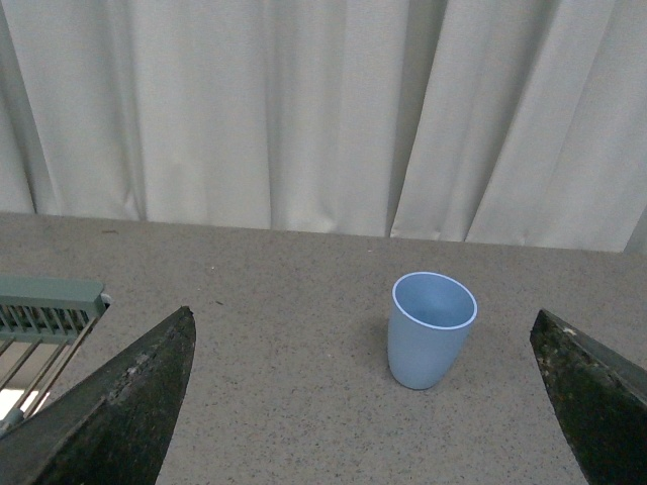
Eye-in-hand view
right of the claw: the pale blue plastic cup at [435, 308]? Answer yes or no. Yes.
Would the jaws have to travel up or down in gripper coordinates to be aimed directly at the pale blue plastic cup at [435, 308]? Down.
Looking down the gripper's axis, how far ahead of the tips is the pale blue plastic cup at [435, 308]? 26 centimeters.
